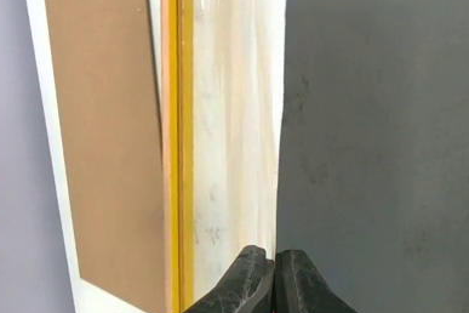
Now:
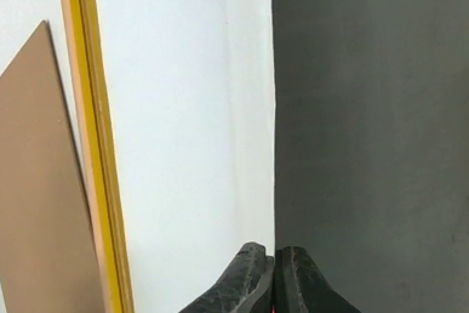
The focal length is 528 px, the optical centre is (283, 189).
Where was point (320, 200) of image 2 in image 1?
[367, 128]
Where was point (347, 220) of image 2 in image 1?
[386, 148]
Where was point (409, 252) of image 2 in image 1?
[431, 184]
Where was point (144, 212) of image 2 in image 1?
[209, 108]
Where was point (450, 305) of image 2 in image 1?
[455, 230]
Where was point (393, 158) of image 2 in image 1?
[435, 105]
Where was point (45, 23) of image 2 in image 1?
out of view
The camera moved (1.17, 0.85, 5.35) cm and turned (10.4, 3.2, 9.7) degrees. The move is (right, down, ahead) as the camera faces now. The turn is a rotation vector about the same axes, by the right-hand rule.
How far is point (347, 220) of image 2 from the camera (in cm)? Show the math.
Same point in image 1: (386, 148)
Lens distortion: small
With the camera's turn undone = (386, 148) rotated by (-10.4, -3.2, -9.7) degrees = (356, 229)
Parallax in x = 356 - 347 = 9 px, too small to triangulate
Depth by eye ≈ 24.8 cm
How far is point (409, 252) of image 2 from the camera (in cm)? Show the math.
Same point in image 1: (431, 184)
Lens distortion: small
With the camera's turn undone = (431, 184) rotated by (-10.4, -3.2, -9.7) degrees = (406, 257)
Parallax in y = 257 - 252 = 5 px, too small to triangulate
Depth by eye ≈ 22.5 cm
